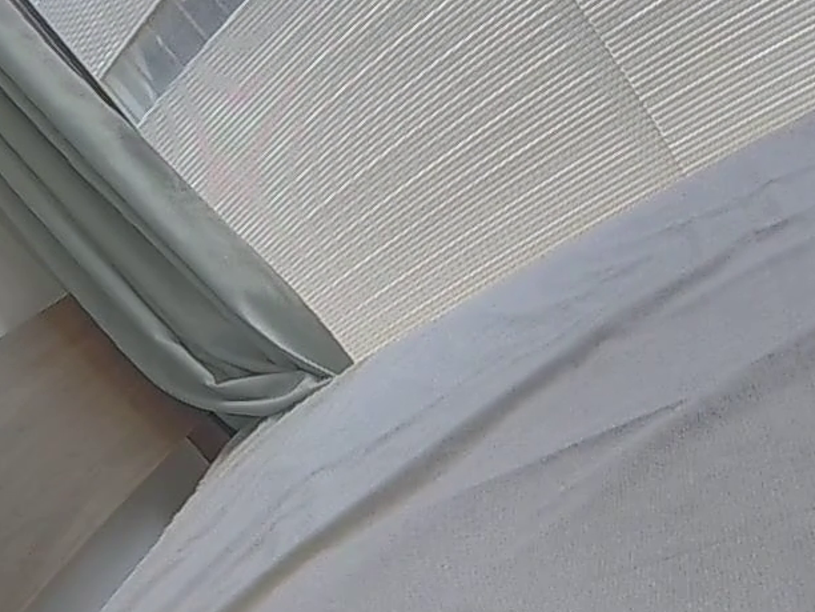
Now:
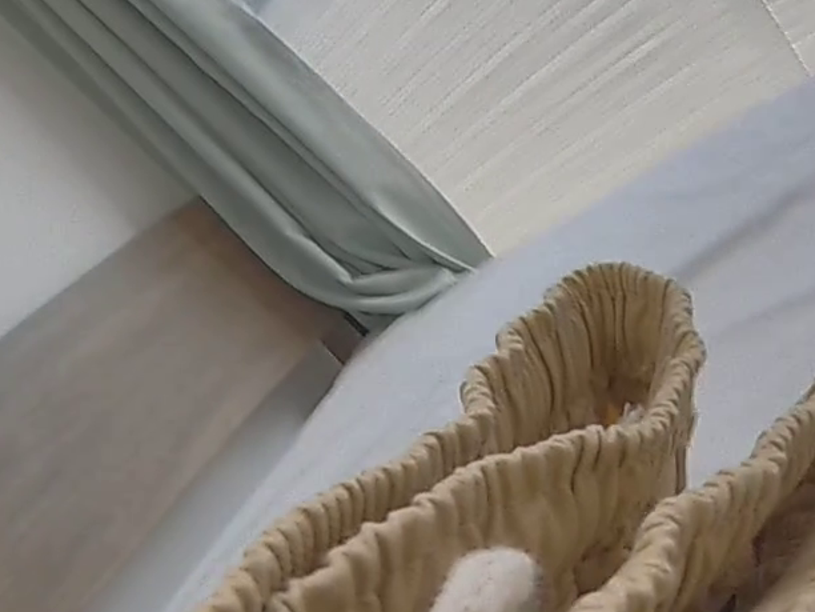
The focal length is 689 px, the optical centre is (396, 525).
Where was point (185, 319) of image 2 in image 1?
[52, 418]
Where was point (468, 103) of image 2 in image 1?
[331, 215]
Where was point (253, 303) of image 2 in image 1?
[120, 403]
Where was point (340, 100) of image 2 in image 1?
[210, 208]
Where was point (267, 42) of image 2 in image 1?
[140, 149]
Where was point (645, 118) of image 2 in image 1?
[497, 234]
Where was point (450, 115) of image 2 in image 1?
[315, 226]
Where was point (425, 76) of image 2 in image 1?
[292, 188]
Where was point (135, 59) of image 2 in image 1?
[15, 157]
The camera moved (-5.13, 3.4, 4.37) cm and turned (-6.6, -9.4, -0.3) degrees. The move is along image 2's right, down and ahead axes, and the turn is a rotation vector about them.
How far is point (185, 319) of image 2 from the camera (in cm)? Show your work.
In image 1: (52, 418)
Lens distortion: too large to triangulate
Depth ~ 122.2 cm
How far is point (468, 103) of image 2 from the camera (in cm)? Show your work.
In image 1: (331, 215)
Lens distortion: too large to triangulate
Depth ~ 113.9 cm
